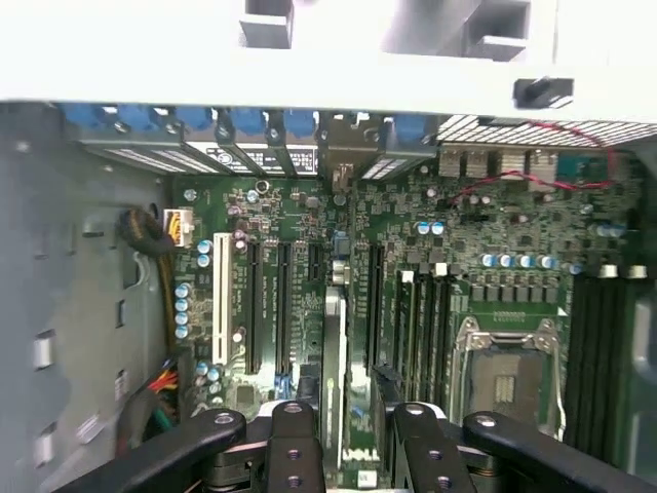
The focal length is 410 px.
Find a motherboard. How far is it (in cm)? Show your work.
Position in the image: (425, 277)
Edge pixels: (176, 342), (571, 303)
Apparent size = √((571 - 176)² + (342 - 303)²) = 397 px
Physical size ≈ 27.6 cm
Distance = focal length · physical size / apparent size = 410 · 27.6 / 397 = 28.5 cm
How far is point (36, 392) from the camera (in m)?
0.152
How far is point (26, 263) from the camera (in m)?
0.144
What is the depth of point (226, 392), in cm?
27.8
